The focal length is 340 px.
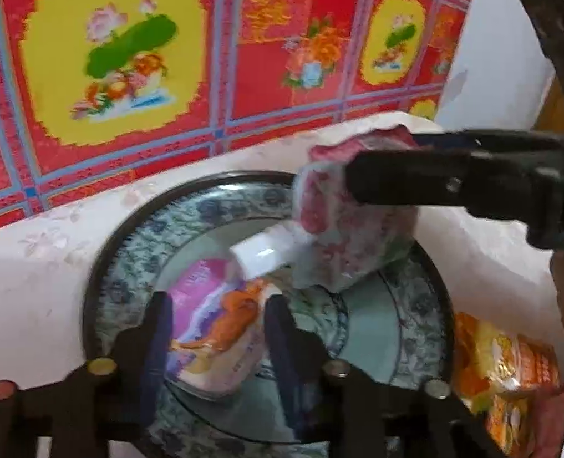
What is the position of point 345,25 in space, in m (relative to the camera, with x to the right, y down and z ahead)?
(0.065, -0.179, 0.261)

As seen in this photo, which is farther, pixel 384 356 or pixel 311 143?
pixel 311 143

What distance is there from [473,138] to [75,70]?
21.9cm

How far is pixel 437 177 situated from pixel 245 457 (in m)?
0.118

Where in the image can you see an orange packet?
(507, 369)

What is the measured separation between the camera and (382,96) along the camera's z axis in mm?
378

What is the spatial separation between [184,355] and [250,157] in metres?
0.166

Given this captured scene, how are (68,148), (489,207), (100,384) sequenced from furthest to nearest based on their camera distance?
(68,148) → (489,207) → (100,384)

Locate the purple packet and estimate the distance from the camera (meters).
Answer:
[216,330], 0.127 meters

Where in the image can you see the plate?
[118, 280]

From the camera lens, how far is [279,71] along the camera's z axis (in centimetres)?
25.2

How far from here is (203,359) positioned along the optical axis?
0.391 ft

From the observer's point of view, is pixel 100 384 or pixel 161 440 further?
pixel 161 440

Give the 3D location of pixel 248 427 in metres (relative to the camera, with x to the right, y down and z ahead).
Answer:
(-0.010, 0.078, 0.117)

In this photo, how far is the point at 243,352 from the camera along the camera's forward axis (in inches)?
4.95

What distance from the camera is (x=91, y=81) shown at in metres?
0.160

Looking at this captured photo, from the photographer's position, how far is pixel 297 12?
22.2cm

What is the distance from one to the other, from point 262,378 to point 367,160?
0.315 feet

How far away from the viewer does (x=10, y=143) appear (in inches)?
5.73

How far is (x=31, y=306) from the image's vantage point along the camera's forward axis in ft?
0.429
